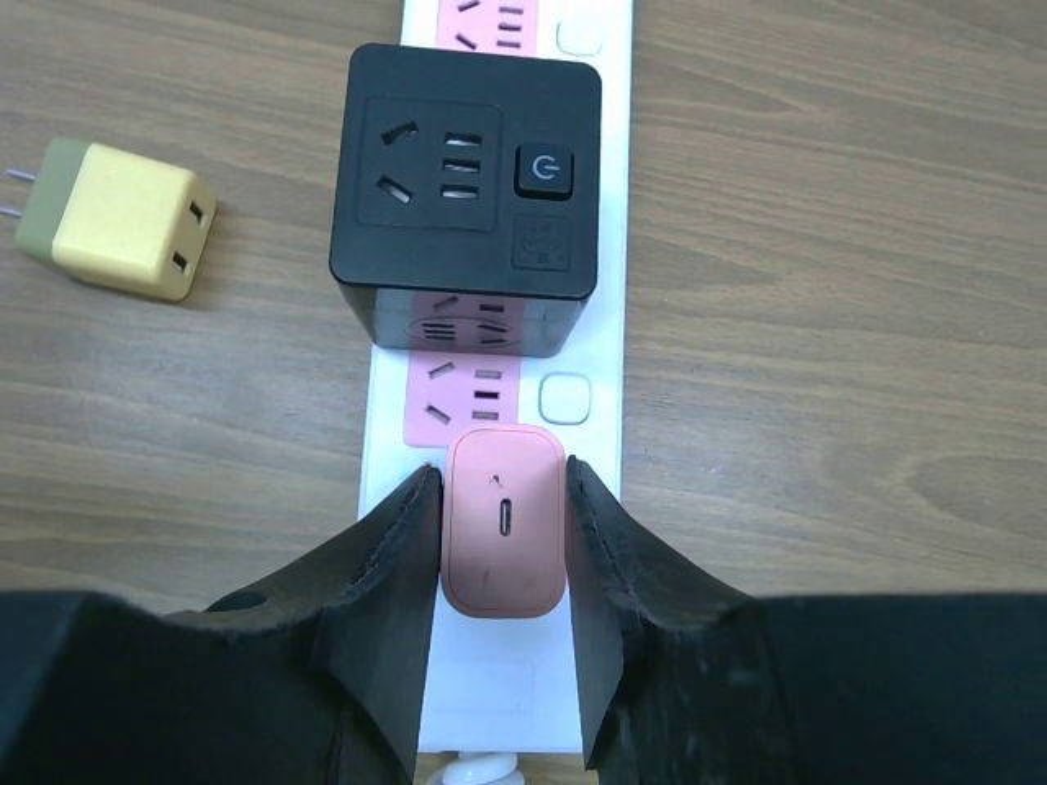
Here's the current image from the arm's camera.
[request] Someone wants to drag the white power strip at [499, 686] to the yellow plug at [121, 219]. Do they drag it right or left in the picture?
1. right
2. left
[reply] 2. left
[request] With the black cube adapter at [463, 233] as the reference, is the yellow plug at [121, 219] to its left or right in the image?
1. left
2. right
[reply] 1. left
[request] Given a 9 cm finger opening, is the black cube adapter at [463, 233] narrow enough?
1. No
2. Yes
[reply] 2. Yes
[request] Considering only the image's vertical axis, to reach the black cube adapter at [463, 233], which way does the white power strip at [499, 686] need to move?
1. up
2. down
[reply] 1. up
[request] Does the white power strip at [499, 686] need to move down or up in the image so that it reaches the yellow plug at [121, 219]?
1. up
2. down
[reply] 1. up
